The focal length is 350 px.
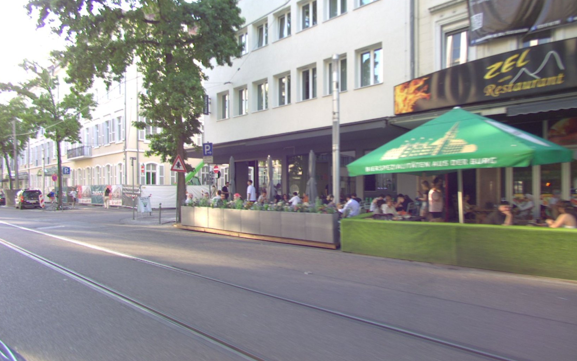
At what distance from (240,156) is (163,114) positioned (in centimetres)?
489

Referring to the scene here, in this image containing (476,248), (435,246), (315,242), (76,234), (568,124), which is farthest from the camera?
(76,234)

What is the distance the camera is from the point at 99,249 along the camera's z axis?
9396 millimetres

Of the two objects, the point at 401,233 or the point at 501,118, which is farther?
the point at 501,118

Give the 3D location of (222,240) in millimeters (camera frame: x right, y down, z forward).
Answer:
(-2140, 1899, 11413)

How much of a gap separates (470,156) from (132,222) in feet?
54.7

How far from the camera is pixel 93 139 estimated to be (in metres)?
35.5

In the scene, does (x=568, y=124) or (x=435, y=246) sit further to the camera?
(x=568, y=124)

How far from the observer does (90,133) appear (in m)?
36.1

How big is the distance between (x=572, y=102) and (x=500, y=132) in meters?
2.99

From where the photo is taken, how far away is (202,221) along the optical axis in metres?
13.2

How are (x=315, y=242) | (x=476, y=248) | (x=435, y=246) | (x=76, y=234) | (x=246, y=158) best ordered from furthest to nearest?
(x=246, y=158), (x=76, y=234), (x=315, y=242), (x=435, y=246), (x=476, y=248)

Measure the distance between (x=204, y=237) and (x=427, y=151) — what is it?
809cm

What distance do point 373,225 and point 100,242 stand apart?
27.0ft

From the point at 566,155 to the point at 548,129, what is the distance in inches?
130

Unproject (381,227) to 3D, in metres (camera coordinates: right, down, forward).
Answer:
(2.14, 1.05, 8.00)

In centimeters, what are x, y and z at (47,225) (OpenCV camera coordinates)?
(-1145, 210, 1675)

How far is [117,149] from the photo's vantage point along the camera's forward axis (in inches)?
1244

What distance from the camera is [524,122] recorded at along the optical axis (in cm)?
1082

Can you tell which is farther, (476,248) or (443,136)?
(443,136)

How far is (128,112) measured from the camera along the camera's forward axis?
30326 millimetres

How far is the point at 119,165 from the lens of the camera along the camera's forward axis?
1250 inches

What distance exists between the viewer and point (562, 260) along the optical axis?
230 inches
